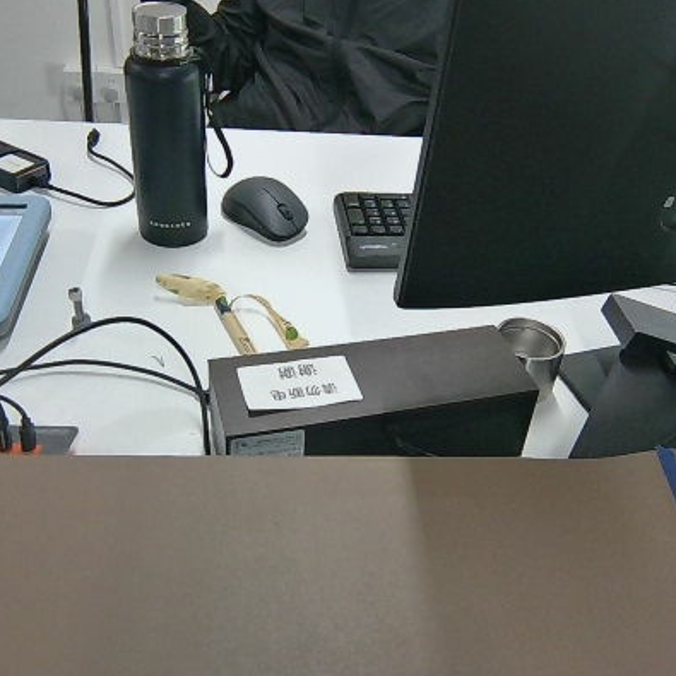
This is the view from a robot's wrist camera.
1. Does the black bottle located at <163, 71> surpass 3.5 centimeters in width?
yes
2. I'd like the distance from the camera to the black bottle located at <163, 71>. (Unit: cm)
~70.3 centimeters
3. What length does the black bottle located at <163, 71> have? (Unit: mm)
~228 millimeters
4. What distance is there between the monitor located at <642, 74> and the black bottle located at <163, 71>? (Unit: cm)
~43.0 centimeters
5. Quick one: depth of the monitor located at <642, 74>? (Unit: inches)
~17.4 inches
